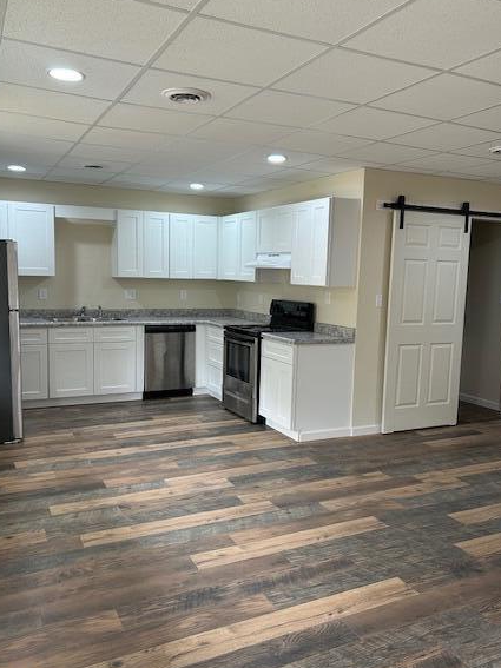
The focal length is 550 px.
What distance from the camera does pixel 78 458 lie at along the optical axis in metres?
4.35

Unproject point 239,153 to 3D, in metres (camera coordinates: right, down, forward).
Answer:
(-0.09, -1.46, 4.45)

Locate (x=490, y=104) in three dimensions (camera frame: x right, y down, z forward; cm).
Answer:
(130, -124, 298)

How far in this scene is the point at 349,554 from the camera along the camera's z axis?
2.98m

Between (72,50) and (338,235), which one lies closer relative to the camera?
(72,50)

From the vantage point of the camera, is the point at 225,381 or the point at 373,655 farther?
the point at 225,381

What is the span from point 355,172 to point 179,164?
1597 millimetres

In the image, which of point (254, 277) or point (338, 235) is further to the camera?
point (254, 277)

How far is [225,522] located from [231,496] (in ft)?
1.24

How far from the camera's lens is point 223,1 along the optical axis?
6.47 ft

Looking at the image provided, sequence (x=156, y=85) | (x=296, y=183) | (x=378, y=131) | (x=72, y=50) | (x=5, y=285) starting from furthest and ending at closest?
(x=296, y=183)
(x=5, y=285)
(x=378, y=131)
(x=156, y=85)
(x=72, y=50)

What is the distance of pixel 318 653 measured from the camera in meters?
2.18

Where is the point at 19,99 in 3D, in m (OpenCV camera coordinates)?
(-1.34, -1.36, 3.19)

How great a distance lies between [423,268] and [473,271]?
1.68 m

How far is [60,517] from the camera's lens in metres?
3.31

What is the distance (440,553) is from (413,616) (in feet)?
2.19

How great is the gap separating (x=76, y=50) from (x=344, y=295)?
10.9 feet

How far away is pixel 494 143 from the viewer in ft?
12.5

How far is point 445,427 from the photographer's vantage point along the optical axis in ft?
18.2

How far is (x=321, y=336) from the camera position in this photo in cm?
525

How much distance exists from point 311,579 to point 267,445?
2.10m

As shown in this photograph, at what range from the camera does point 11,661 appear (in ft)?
6.87

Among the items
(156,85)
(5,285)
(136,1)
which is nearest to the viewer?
(136,1)
